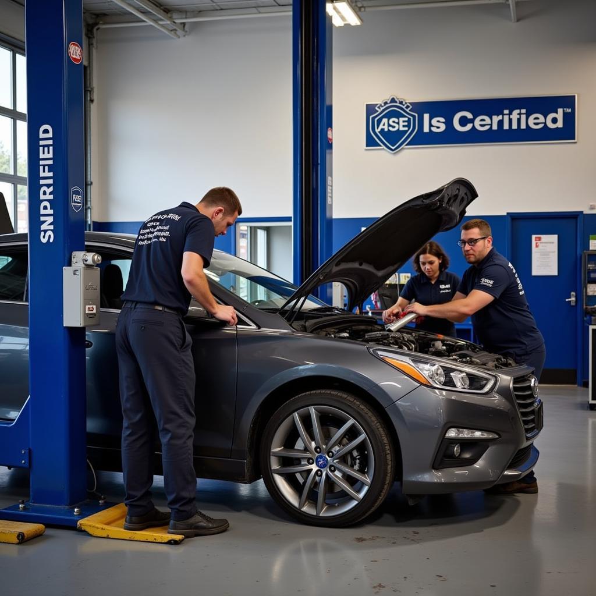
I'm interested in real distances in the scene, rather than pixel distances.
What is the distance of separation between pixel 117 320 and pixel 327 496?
134 cm

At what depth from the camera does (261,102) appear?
11.6m

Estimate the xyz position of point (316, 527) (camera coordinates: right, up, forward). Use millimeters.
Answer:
(91, -1100, 3629)

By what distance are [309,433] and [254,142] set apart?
28.1ft

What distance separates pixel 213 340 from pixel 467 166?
7.77 metres

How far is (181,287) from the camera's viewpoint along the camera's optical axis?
3502 millimetres

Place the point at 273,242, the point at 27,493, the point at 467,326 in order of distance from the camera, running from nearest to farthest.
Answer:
1. the point at 27,493
2. the point at 467,326
3. the point at 273,242

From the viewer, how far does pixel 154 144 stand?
39.8 ft

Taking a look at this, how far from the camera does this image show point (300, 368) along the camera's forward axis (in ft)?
11.8

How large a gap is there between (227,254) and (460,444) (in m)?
1.96

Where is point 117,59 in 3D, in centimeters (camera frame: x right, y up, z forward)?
(-293, 388, 1230)

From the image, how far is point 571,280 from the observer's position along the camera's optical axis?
1033 centimetres

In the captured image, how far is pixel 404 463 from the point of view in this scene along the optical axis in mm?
3449

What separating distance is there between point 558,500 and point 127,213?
31.1 feet

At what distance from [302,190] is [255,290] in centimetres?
279

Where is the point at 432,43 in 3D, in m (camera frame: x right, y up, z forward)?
(1.93, 3.65, 10.86)

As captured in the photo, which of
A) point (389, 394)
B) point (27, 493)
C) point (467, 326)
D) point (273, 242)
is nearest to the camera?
point (389, 394)

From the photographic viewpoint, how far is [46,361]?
3.70 metres

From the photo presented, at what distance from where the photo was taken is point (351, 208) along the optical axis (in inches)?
439

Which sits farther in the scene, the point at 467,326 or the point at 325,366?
the point at 467,326

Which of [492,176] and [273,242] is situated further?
[273,242]

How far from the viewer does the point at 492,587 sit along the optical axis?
9.48 ft

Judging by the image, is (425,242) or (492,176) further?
(492,176)
